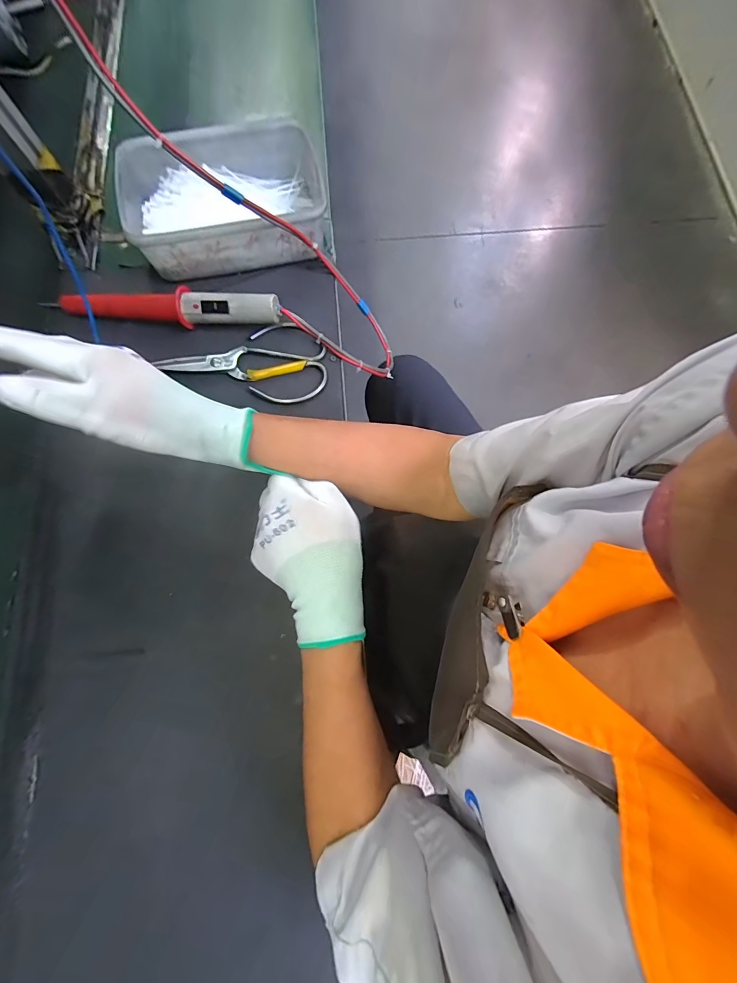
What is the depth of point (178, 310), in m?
0.407
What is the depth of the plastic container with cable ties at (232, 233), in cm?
44.2
